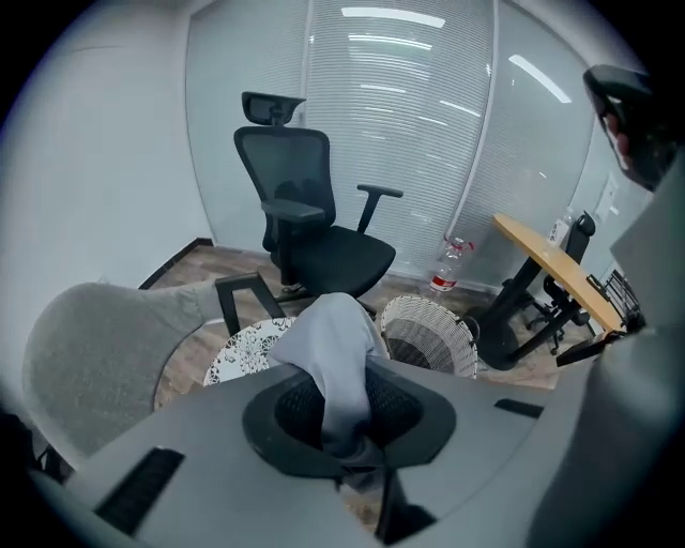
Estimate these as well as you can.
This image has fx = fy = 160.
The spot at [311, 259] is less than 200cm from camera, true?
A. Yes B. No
A
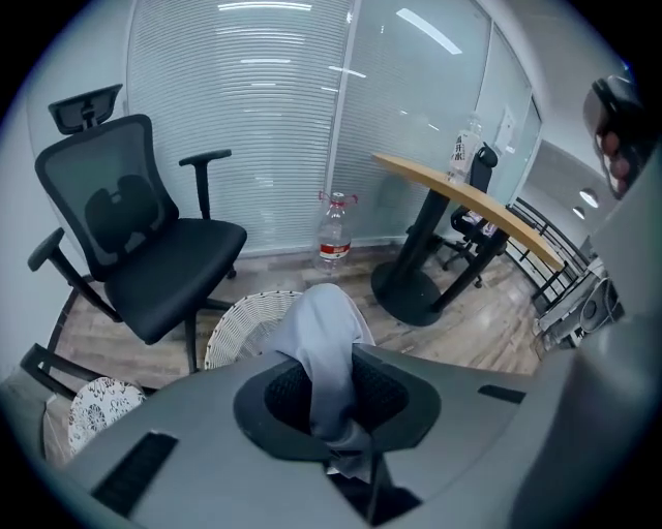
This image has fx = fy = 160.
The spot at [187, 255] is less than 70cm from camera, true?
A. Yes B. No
A
